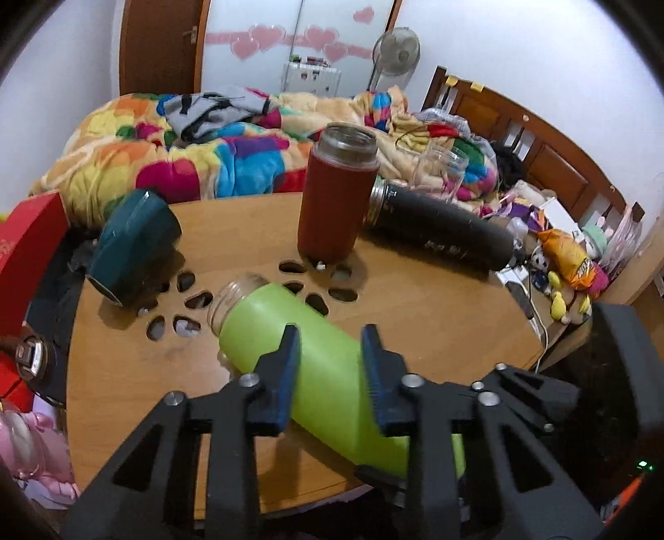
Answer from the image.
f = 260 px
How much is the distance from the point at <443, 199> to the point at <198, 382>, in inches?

Straight line: 13.6 in.

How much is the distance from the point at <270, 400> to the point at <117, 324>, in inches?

Straight line: 7.5 in.

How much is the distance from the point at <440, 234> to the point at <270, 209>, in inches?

Straight line: 8.1 in.

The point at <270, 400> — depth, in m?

0.072 m or so.

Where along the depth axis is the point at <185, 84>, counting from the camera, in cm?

Roughly 168.7 cm from the viewpoint.

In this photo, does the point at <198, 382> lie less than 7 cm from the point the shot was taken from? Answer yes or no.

no

